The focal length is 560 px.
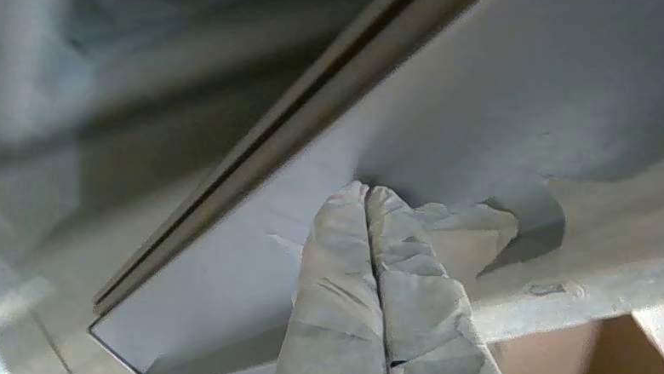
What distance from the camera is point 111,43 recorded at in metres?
0.33

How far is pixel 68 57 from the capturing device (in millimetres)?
330

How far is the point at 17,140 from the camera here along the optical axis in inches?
15.17

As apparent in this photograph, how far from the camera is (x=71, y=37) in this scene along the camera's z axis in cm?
31.5

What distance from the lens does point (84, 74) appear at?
347 millimetres

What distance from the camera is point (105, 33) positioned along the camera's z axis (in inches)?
12.70
